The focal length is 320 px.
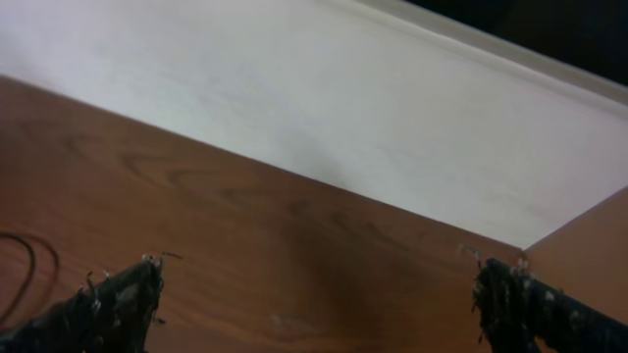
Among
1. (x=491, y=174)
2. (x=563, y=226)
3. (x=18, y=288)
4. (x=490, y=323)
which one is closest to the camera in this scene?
(x=490, y=323)

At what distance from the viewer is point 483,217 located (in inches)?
27.46

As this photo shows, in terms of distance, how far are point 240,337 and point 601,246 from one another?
662 millimetres

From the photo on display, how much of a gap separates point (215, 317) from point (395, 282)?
0.327 meters

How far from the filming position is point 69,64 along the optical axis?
0.604 metres

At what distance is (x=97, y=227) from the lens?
512mm

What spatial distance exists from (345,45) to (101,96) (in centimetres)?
51.1

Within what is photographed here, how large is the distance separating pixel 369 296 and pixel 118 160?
1.745 feet

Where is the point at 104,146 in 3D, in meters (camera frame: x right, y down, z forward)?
(-0.400, -0.054, 0.613)

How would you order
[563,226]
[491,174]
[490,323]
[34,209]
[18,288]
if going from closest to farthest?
1. [490,323]
2. [18,288]
3. [34,209]
4. [491,174]
5. [563,226]

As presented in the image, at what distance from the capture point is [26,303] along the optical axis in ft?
1.391

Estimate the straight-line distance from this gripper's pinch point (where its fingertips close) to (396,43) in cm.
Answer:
45.7

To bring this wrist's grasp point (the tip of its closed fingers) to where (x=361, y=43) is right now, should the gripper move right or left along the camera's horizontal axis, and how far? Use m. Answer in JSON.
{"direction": "right", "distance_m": 0.077}

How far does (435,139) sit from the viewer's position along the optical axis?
1.895 feet

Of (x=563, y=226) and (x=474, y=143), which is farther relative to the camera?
(x=563, y=226)

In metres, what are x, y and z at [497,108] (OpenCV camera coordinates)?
(0.303, -0.107, 0.512)

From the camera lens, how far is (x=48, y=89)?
2.170ft

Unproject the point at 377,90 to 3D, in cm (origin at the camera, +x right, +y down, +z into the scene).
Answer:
(11.1, -14.0, 53.0)

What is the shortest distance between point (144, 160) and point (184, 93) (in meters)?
0.153

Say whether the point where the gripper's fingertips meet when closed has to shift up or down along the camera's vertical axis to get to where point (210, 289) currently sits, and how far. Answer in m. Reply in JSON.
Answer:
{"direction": "down", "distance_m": 0.147}

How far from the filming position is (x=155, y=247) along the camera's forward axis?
519 millimetres

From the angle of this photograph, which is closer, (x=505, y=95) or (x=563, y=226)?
(x=505, y=95)

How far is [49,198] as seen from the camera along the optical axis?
0.521 meters

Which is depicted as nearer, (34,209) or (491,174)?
(34,209)

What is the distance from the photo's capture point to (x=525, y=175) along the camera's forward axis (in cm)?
59.6

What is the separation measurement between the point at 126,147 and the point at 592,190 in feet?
2.949

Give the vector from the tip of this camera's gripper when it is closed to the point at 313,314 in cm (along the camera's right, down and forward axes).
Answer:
(0.5, 19.4, 42.6)
